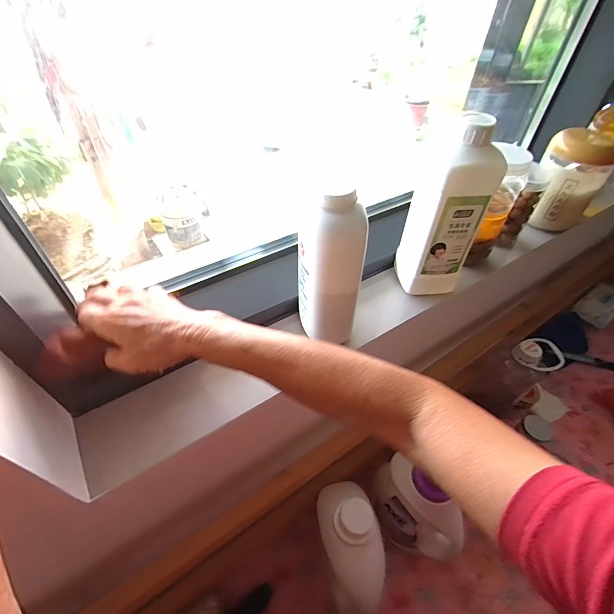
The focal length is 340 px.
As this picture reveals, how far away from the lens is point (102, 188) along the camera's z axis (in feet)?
7.50

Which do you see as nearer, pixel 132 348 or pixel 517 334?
pixel 132 348

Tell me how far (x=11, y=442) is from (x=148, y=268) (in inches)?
95.97

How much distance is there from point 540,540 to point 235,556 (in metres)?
0.60

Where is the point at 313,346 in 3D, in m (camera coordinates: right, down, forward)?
(0.005, 0.032, 0.284)

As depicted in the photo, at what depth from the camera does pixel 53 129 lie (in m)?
2.06

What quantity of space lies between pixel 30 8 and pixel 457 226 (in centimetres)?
244.4

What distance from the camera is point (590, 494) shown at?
0.575 ft

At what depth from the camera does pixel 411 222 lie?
478 millimetres

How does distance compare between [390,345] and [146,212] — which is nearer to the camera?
[390,345]

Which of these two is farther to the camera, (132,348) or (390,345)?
(390,345)

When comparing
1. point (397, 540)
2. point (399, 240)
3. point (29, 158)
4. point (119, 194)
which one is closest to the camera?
point (399, 240)

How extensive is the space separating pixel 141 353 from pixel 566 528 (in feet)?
1.00

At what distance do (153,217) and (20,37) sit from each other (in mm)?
1108

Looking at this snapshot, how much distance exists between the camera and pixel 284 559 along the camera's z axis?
623 millimetres

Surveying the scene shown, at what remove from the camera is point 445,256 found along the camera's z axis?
46.3cm

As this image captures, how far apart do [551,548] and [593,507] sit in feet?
0.10

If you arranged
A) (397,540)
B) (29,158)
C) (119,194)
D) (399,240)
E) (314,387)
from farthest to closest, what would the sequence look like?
(119,194)
(29,158)
(397,540)
(399,240)
(314,387)

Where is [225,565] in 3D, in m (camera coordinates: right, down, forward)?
(-0.141, 0.450, 0.599)

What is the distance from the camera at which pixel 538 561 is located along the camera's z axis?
170 millimetres

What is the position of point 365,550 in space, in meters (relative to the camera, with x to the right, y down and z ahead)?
(0.085, 0.353, 0.500)

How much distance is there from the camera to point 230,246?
238.5cm

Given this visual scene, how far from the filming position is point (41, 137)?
2.05m
